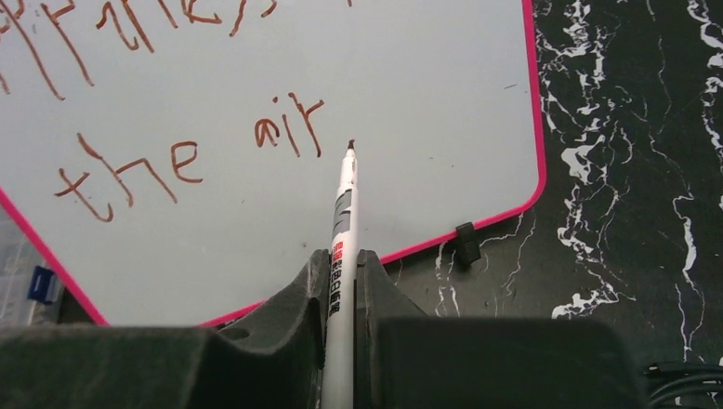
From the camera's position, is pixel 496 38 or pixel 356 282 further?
pixel 496 38

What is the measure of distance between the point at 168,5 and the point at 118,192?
0.114 m

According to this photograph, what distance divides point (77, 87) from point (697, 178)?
0.470 metres

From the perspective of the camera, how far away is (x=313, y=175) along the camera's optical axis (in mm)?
271

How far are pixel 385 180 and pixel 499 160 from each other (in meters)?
0.088

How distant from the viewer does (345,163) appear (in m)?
0.186

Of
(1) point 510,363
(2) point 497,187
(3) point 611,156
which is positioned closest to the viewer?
(1) point 510,363

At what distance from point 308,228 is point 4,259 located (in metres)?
0.253

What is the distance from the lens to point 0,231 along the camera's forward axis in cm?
33.6

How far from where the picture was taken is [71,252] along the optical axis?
0.257 m

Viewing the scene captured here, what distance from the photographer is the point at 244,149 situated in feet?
0.830

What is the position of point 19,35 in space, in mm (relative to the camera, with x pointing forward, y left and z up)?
(204, 172, 85)

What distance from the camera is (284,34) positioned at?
0.753 feet

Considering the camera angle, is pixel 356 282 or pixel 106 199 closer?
pixel 356 282

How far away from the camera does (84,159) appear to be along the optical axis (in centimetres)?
23.5

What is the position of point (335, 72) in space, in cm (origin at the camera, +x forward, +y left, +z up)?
(24.4, 1.6, 8.0)

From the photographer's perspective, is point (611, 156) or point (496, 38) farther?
point (611, 156)

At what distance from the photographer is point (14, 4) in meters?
0.199

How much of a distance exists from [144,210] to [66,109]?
7.0cm

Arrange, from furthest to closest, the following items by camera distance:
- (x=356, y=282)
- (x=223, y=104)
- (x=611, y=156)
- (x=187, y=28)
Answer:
(x=611, y=156) → (x=223, y=104) → (x=187, y=28) → (x=356, y=282)

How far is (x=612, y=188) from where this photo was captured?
1.150 feet

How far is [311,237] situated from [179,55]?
0.462 feet

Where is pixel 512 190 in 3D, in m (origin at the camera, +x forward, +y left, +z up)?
(0.309, -0.117, 0.011)
